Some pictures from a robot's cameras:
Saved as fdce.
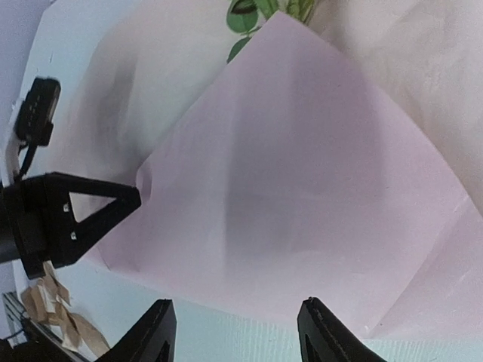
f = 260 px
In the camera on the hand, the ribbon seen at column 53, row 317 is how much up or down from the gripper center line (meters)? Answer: 0.275 down
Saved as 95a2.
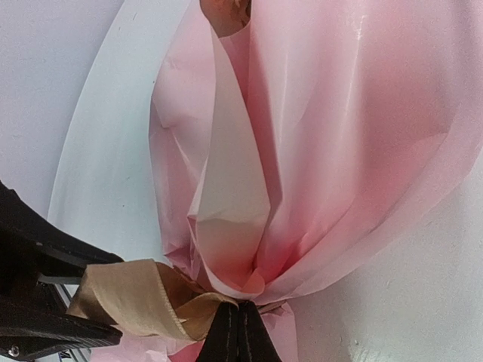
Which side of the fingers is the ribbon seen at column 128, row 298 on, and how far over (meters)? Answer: 0.040 left
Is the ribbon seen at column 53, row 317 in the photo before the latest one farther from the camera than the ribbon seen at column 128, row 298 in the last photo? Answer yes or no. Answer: Yes
